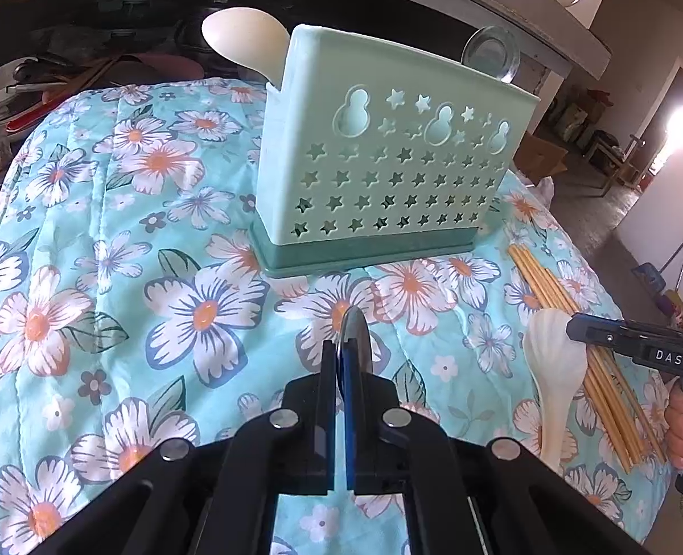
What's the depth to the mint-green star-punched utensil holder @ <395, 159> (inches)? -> Roughly 7.6 inches from the viewpoint.
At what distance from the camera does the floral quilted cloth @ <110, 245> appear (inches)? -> 7.1 inches.
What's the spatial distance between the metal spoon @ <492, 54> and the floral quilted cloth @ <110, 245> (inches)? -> approx 11.8 inches
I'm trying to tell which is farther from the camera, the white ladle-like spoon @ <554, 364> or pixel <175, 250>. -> The more distant is the white ladle-like spoon @ <554, 364>.
